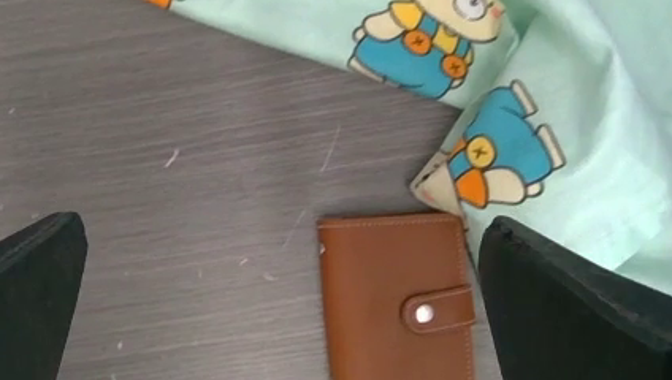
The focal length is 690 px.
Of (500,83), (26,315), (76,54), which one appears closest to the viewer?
(26,315)

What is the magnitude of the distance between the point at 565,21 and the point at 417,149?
105 millimetres

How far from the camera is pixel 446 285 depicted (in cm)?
37.6

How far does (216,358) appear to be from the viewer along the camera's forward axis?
39.5 centimetres

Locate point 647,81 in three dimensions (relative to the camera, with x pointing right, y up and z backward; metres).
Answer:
(0.170, 0.060, -0.383)

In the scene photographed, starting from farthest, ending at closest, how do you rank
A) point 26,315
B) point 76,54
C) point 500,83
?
point 76,54 → point 500,83 → point 26,315

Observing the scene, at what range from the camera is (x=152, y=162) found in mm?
395

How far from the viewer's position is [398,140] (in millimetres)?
395

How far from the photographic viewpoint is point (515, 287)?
13.0cm

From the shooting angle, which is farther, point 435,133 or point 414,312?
point 435,133

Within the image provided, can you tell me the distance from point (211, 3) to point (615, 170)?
230 millimetres

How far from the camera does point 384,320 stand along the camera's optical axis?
0.375 meters

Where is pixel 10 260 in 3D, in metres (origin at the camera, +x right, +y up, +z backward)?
(-0.054, -0.012, -0.110)

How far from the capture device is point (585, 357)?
0.331ft

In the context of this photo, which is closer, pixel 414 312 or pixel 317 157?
pixel 414 312

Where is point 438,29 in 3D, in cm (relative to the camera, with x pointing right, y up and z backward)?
(5.7, 9.1, -38.7)

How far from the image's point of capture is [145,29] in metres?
0.395

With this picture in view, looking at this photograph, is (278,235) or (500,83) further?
(278,235)

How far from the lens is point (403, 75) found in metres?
0.384

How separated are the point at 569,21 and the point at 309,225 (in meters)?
0.175

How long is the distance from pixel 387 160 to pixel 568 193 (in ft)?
0.332

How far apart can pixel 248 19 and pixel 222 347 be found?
7.39 inches
